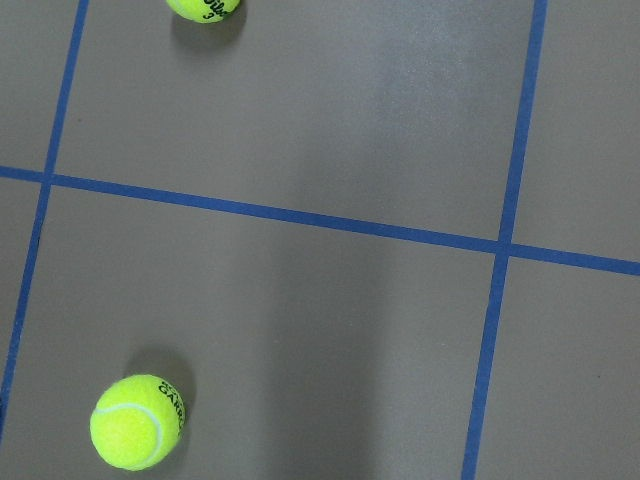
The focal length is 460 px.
[request] Depth reading at the point at (500, 40)? No need to be exact. Spell it out.
[reply] three hundred seventy millimetres
[request] Between the point at (14, 280) and the point at (549, 201), how far is it? No need to be exact. Spell it out.
[reply] four hundred sixty-seven millimetres
[request] Say whether the point at (574, 401) sits closer to the lens than the point at (14, 280) does.
[reply] yep
[request] What's the depth of the point at (123, 171) in this frame? No need to be exact. Spell it out.
[reply] four hundred eleven millimetres
[request] Distance between the point at (123, 171) and the point at (574, 401) please
No need to be exact. Spell it out.
[reply] four hundred fifteen millimetres
